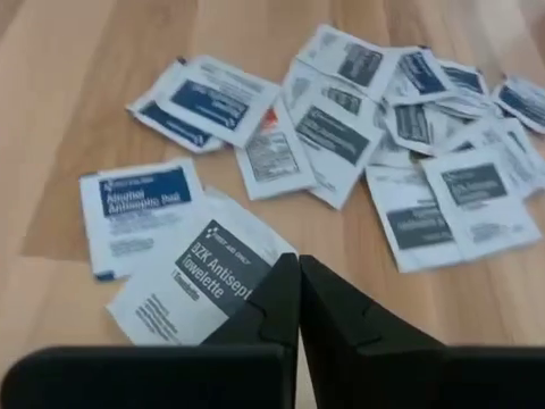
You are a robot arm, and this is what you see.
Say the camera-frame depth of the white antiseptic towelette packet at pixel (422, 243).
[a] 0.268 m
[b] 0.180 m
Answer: [b] 0.180 m
